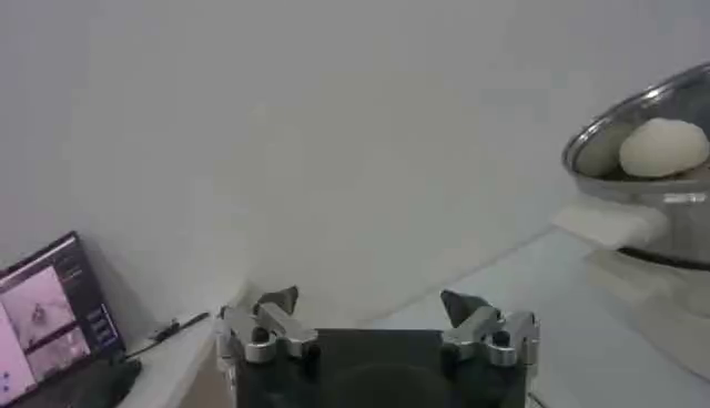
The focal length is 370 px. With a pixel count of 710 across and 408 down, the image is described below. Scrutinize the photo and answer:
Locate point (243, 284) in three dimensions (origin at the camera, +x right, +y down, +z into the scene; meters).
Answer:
(-0.209, 0.153, 0.699)

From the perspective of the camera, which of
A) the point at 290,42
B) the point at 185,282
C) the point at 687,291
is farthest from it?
the point at 185,282

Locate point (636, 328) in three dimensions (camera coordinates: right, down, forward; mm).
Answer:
(333, 146, 426)

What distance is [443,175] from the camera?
2.174ft

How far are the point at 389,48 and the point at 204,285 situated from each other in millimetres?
563

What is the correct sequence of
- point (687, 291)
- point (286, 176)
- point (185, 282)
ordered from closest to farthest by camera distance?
point (687, 291)
point (286, 176)
point (185, 282)

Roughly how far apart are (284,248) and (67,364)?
461mm

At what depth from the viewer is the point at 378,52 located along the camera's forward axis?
608mm

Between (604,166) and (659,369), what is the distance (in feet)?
0.721

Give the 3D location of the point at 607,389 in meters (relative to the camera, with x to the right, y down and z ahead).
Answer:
(0.269, 0.196, 0.384)

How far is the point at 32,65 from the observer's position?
622 millimetres

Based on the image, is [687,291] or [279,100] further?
[279,100]

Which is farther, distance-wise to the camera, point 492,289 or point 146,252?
point 146,252

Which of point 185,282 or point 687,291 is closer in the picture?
point 687,291

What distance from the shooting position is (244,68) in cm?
61.7

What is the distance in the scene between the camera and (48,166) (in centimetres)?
66.6

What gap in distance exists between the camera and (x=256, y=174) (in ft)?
2.180

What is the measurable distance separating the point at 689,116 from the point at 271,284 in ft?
2.212

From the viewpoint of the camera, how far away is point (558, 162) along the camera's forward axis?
0.656 m

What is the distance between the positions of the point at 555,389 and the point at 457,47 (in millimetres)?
514

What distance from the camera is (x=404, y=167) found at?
66.0cm

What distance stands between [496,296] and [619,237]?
14.41 inches

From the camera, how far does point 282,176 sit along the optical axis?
66.5cm
